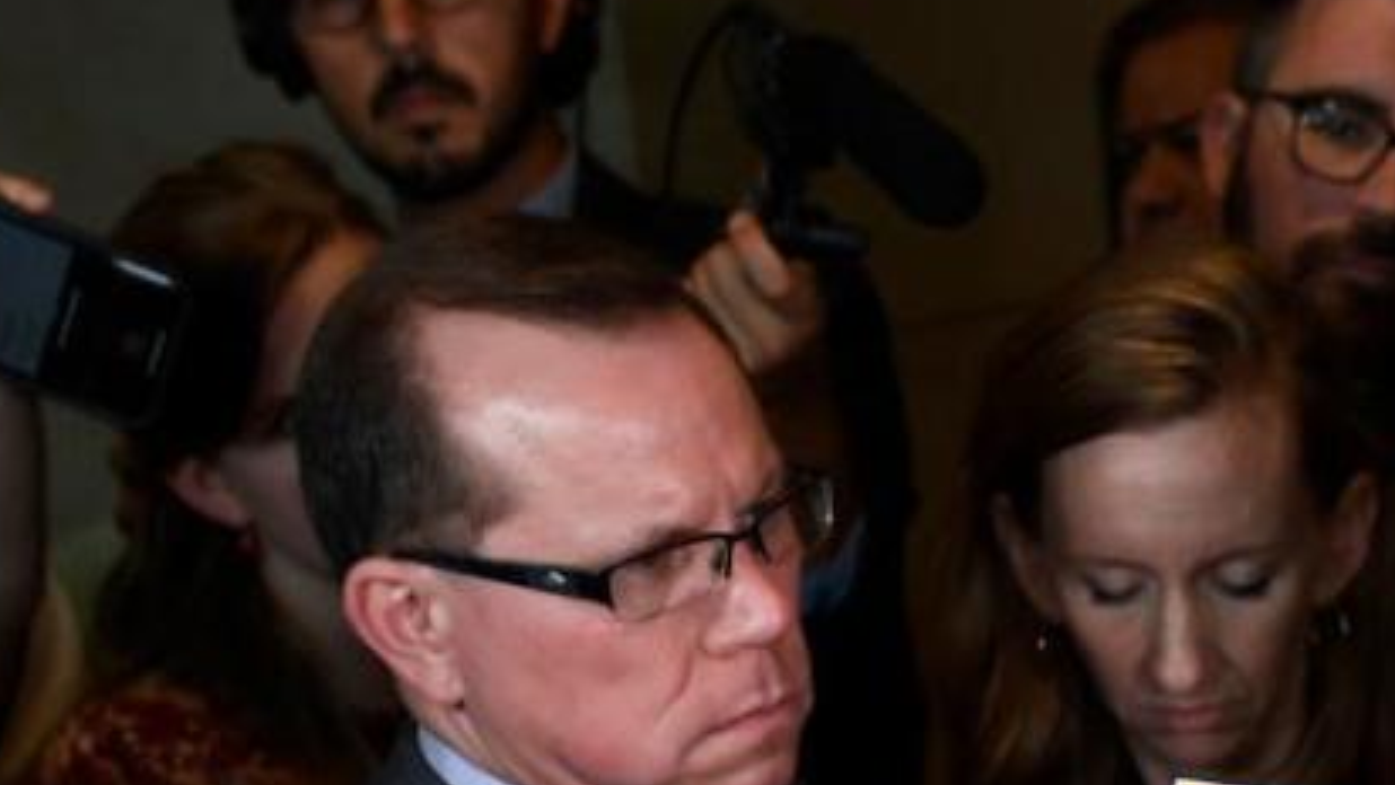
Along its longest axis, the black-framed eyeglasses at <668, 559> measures 0.5 ft.
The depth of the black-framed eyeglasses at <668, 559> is 5.8 ft.
